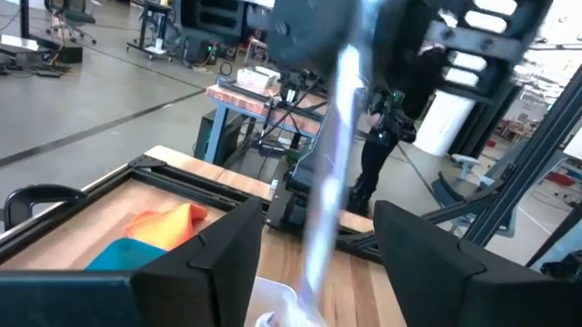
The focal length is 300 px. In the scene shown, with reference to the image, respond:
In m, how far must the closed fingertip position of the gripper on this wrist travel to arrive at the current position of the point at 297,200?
0.515

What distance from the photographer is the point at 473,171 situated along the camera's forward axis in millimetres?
2867

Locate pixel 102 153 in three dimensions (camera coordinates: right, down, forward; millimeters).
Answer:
(-1448, -91, 2219)

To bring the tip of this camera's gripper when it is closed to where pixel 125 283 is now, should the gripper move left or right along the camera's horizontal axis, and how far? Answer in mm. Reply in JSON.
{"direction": "left", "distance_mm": 30}

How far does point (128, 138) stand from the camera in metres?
2.565

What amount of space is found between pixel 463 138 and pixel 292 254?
4.996 m

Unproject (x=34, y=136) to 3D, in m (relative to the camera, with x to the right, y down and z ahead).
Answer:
(-1.890, -0.213, 2.127)

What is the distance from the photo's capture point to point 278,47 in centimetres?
14.3

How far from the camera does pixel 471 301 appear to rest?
0.057 meters

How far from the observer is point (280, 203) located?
0.667 m

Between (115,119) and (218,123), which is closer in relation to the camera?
(218,123)

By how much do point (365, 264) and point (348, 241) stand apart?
59 millimetres

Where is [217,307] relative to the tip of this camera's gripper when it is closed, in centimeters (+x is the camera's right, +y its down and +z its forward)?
(-2.6, 1.0, -4.9)

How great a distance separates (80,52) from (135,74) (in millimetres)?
697

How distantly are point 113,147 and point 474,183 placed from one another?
310.8cm

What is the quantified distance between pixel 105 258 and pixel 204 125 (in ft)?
6.265

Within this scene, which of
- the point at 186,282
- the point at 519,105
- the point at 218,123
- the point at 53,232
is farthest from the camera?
the point at 519,105

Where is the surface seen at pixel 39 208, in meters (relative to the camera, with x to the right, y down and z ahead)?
(-0.398, 0.067, 0.458)

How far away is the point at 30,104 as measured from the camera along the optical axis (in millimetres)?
2545

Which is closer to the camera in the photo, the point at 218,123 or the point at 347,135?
the point at 347,135

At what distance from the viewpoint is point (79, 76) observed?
3.469 m

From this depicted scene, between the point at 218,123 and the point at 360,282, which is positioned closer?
the point at 360,282

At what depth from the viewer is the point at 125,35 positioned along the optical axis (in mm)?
5487

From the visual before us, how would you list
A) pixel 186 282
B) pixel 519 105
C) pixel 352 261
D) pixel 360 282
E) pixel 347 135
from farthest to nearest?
1. pixel 519 105
2. pixel 352 261
3. pixel 360 282
4. pixel 347 135
5. pixel 186 282

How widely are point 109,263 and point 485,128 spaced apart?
5.352 m

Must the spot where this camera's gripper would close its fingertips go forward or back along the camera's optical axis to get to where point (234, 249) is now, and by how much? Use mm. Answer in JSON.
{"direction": "back", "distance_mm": 39}

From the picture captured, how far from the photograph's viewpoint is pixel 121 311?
0.035 m
